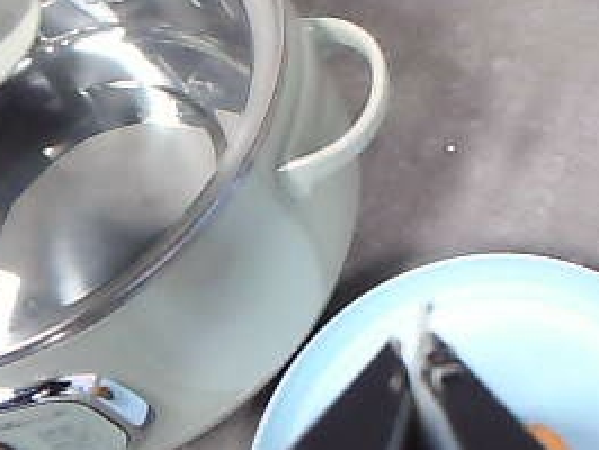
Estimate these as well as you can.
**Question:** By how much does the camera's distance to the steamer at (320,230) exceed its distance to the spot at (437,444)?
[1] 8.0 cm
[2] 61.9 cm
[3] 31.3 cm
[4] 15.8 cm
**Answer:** 3

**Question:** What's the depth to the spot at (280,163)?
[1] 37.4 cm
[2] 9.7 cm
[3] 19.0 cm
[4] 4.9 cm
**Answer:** 1

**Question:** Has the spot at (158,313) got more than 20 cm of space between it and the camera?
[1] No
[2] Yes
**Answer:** 2

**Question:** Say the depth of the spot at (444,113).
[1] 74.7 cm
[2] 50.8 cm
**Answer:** 2

